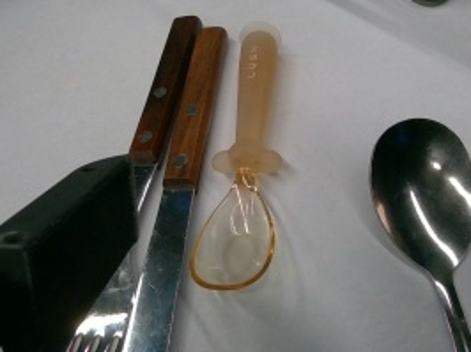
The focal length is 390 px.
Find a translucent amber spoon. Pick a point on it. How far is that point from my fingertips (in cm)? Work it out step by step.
Where the fingertips would meet: pixel (302, 163), depth: about 11.2 cm
Translucent amber spoon: pixel (234, 244), depth: about 13.1 cm
Forward = object depth - fingertip depth = 13.1 - 11.2 = 1.9 cm
Right of the fingertips: about -2.2 cm
Down from the fingertips: about 2.9 cm
Distance = sqrt(forward^2 + right^2 + down^2) = sqrt(1.9^2 + (-2.2)^2 + 2.9^2) = 4.1 cm
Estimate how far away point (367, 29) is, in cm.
19.9
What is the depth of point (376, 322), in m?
0.111
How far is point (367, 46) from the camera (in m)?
0.191
